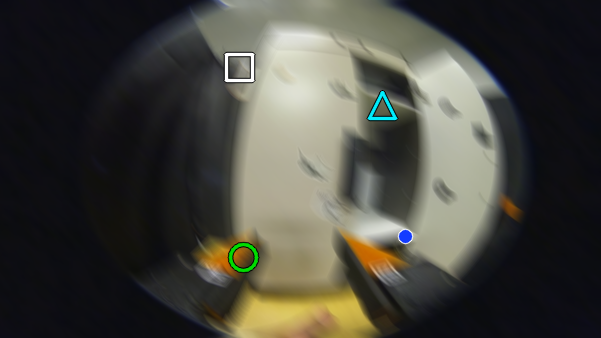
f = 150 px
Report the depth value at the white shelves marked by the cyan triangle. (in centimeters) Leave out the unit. 40.2
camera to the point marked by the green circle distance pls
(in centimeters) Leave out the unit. 9.5
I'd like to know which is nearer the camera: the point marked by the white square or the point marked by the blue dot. point marked by the blue dot
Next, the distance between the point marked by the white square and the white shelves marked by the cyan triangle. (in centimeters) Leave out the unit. 89.4
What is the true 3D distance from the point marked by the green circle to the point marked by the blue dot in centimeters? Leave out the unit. 50.7
